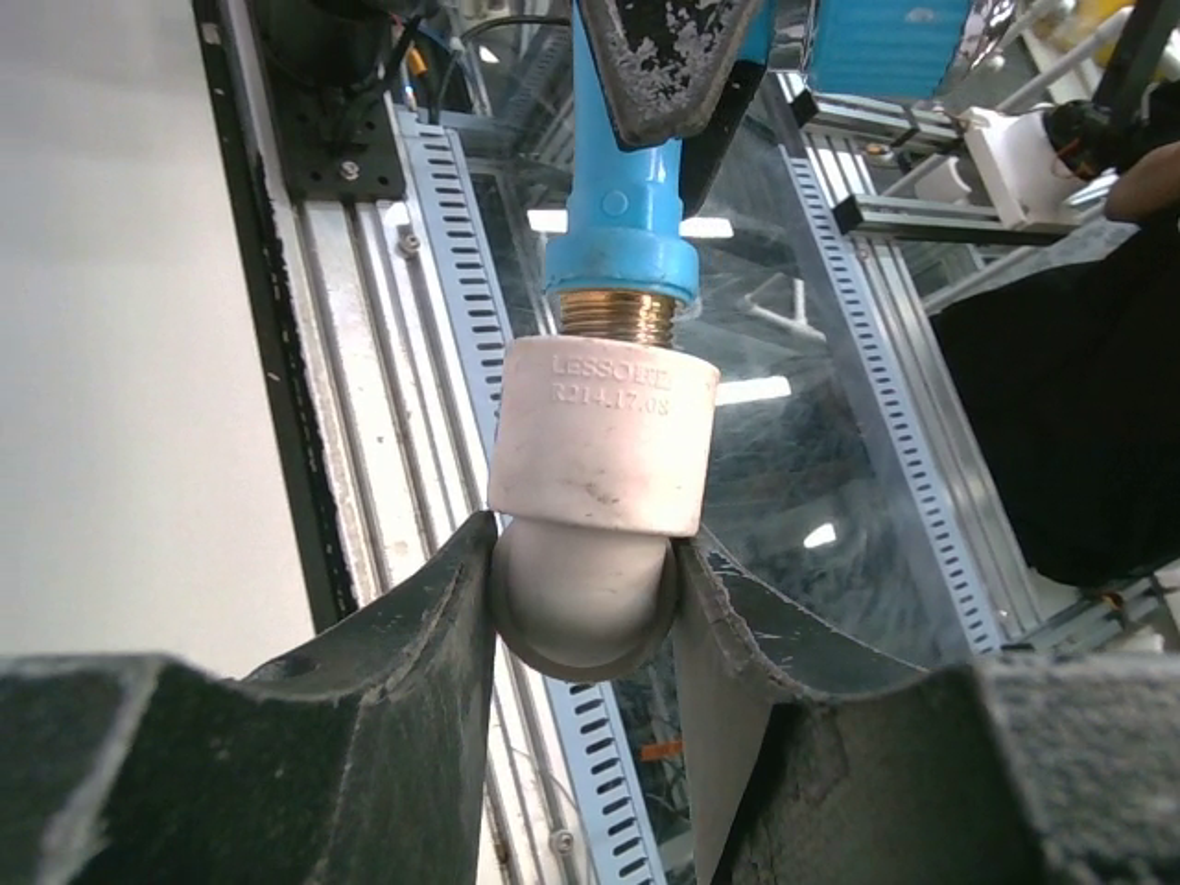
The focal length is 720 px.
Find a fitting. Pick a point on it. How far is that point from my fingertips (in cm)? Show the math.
Where the fingertips would meet: pixel (584, 533), depth ≈ 14.9 cm
Fitting: pixel (600, 460), depth ≈ 11.0 cm
Forward = object depth - fingertip depth = 11.0 - 14.9 = -3.9 cm
Right of the fingertips ≈ 0.3 cm
Down from the fingertips ≈ -1.6 cm
Total distance = sqrt(forward^2 + right^2 + down^2) = sqrt((-3.9)^2 + 0.3^2 + (-1.6)^2) = 4.2 cm
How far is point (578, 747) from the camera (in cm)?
39.4
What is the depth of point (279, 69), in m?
0.419
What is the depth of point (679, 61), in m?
0.102
